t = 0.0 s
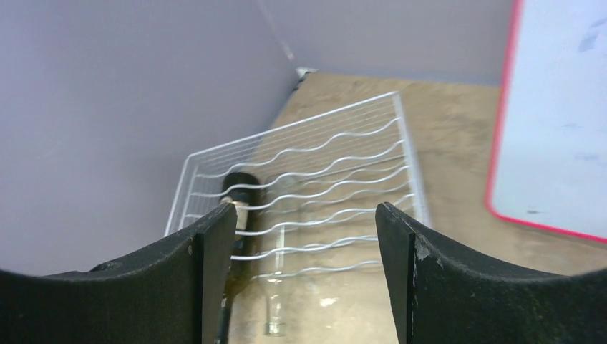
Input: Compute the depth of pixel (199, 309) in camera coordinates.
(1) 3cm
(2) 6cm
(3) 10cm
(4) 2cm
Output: (3) 10cm
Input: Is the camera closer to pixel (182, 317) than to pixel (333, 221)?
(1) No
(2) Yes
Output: (2) Yes
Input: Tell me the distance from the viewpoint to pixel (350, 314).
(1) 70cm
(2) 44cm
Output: (2) 44cm
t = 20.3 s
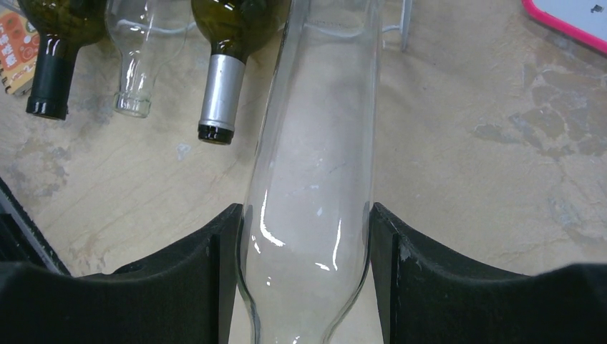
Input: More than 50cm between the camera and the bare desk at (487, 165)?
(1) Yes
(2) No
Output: (2) No
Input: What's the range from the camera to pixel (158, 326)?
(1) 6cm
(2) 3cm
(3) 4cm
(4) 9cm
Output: (1) 6cm
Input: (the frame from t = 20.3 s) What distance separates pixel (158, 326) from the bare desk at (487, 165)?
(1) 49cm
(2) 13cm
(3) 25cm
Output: (3) 25cm
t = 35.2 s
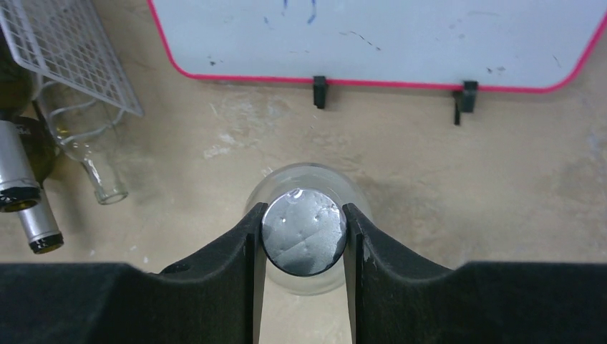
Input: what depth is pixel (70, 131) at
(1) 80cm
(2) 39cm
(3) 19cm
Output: (2) 39cm
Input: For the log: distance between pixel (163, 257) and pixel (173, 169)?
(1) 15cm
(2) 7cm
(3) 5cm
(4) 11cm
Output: (4) 11cm
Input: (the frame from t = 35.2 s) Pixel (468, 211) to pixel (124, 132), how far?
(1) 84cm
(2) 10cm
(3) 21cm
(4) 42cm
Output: (4) 42cm
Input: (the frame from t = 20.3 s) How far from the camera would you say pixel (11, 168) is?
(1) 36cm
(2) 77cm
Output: (1) 36cm
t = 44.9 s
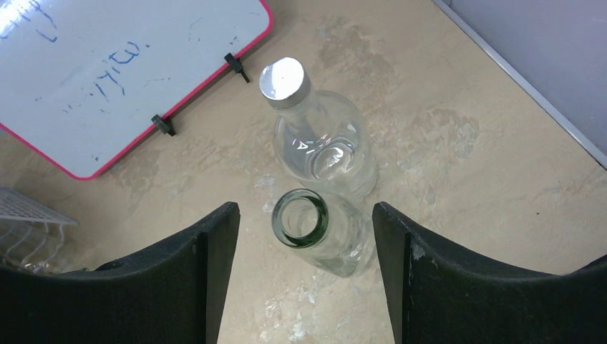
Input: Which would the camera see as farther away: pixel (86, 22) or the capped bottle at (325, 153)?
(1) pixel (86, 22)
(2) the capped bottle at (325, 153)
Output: (1) pixel (86, 22)
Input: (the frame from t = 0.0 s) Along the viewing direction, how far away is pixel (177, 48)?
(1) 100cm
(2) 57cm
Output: (2) 57cm
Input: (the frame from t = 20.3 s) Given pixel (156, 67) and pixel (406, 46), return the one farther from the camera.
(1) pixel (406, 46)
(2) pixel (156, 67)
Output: (2) pixel (156, 67)
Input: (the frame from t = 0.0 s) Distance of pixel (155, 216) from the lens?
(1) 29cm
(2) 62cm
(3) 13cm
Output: (2) 62cm
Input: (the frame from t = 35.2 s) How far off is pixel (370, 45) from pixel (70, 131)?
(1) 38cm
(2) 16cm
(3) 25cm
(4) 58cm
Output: (1) 38cm
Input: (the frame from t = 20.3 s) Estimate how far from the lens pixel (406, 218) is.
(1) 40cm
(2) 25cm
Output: (2) 25cm
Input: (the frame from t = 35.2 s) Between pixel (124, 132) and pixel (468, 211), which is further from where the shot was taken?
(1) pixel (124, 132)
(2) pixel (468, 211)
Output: (1) pixel (124, 132)
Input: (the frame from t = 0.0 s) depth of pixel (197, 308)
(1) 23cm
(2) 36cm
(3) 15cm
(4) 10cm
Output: (4) 10cm
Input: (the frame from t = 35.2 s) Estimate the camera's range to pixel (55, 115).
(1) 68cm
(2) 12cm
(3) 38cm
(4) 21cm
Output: (3) 38cm
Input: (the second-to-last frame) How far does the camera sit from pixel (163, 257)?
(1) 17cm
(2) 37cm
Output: (2) 37cm
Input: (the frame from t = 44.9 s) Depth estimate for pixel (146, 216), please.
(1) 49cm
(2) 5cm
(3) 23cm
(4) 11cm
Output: (1) 49cm
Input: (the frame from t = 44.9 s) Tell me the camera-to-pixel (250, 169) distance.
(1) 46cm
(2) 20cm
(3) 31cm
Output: (1) 46cm
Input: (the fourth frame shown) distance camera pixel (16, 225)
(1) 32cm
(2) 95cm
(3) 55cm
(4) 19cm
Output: (3) 55cm
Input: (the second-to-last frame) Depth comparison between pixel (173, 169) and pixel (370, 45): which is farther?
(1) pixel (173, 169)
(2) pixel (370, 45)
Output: (1) pixel (173, 169)
